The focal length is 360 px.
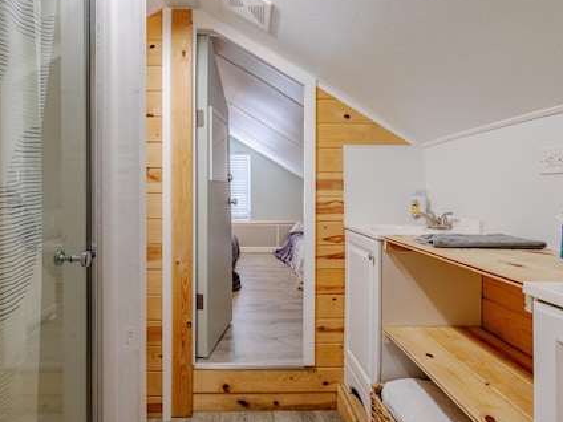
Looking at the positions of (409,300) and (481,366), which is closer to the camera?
(481,366)

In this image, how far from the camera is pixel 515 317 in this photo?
137 centimetres

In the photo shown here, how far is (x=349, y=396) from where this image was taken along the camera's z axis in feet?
6.07

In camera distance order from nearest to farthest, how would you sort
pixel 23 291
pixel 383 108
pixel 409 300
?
pixel 23 291 → pixel 409 300 → pixel 383 108

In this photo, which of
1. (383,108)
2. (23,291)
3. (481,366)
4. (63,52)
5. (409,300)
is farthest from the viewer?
(383,108)

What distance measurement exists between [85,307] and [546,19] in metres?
1.50

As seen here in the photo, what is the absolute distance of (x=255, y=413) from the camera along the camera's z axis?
1963mm

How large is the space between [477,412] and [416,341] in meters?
0.45

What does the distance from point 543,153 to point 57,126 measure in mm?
1497

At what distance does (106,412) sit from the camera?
3.76 ft

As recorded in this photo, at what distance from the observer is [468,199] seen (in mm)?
1665

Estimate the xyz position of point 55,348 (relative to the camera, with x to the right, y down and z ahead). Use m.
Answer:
(-0.62, 0.37, 0.98)

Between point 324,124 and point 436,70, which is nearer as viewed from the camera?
point 436,70

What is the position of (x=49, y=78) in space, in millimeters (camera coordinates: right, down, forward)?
(-606, -346, 915)

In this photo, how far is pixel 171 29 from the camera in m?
1.89

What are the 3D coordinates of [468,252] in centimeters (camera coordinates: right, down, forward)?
(54, 12, 110)

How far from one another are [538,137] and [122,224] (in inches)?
55.4

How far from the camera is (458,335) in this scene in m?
1.49

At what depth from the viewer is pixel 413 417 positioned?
1.18 metres

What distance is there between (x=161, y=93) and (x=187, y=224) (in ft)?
2.32

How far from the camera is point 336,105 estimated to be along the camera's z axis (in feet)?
6.54

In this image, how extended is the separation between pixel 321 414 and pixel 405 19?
1.88 meters

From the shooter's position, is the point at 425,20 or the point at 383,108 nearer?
the point at 425,20
